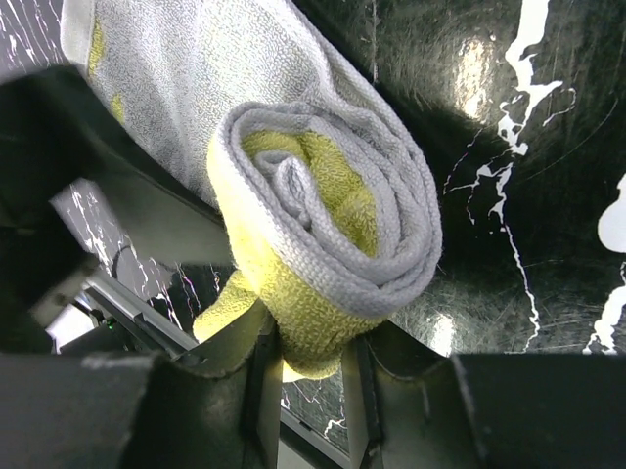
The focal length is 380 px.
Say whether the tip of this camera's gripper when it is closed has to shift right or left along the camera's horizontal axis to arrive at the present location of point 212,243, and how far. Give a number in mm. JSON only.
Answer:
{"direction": "left", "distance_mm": 49}

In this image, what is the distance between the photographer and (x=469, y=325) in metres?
0.132

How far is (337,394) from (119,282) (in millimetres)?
295

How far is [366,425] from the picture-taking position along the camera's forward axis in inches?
2.83

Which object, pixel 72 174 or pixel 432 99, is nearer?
pixel 432 99

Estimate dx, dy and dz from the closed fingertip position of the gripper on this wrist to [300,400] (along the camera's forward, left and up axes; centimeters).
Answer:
(8.9, 0.8, -8.1)

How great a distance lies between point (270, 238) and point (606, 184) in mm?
82

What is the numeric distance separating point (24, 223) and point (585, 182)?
198mm

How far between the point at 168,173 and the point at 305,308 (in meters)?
0.115

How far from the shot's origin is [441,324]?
0.140 m

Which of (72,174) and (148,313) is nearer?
(72,174)

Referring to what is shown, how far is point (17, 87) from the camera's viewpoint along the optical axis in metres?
0.153

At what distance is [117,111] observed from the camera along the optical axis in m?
0.191

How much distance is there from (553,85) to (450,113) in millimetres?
26

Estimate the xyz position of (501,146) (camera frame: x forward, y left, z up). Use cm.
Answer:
(10.2, -4.9, 2.5)

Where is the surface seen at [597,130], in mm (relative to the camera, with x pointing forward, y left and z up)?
(87, -64, 25)

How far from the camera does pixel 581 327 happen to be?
107mm

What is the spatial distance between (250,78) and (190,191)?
0.204ft

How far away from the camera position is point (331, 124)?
0.120 meters

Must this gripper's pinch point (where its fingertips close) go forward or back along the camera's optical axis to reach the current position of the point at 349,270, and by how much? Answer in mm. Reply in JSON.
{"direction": "back", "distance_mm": 52}

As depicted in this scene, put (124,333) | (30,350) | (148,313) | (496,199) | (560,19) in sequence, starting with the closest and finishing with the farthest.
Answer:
1. (560,19)
2. (496,199)
3. (30,350)
4. (148,313)
5. (124,333)

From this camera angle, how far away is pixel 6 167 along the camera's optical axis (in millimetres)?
149

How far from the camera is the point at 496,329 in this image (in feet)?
0.413

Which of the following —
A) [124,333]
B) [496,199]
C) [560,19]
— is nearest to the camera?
[560,19]

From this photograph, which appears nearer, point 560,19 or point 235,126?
point 560,19

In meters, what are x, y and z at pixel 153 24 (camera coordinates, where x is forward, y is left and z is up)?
(0.160, 0.069, 0.091)

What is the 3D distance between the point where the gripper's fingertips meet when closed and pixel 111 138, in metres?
0.111
